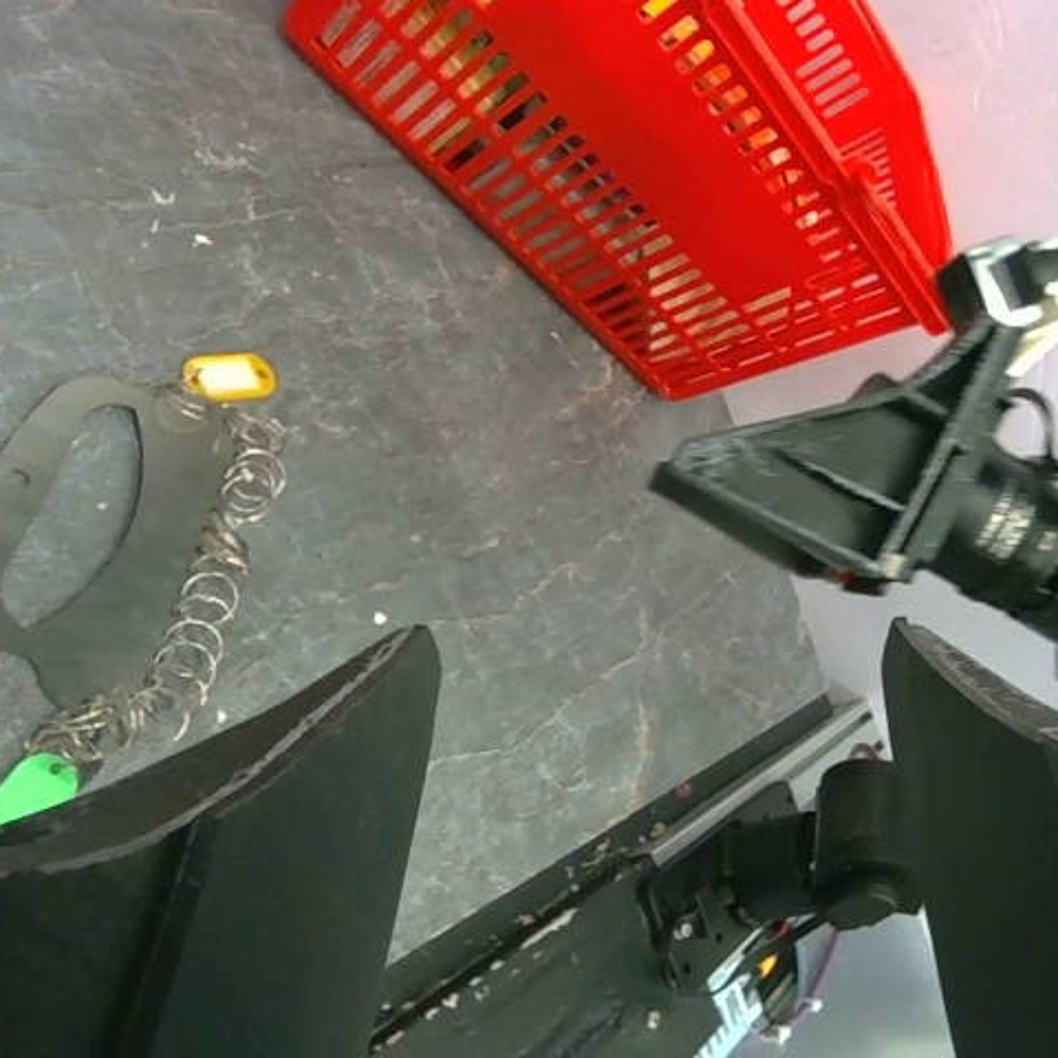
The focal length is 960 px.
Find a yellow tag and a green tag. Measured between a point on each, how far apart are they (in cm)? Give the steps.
Yellow tag: at (225, 375), depth: about 44.0 cm
Green tag: at (36, 772), depth: about 32.5 cm
Gap across the image: about 15.6 cm
Depth gap = 44.0 - 32.5 = 11.5 cm
Total distance = sqrt(gap across the image^2 + depth gap^2) = sqrt(15.6^2 + 11.5^2) = 19.4 cm
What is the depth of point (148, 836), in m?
0.07
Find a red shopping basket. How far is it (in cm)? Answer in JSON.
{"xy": [673, 142], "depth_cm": 56.6}
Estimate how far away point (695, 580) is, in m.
0.72
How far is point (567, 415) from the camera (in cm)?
66.1
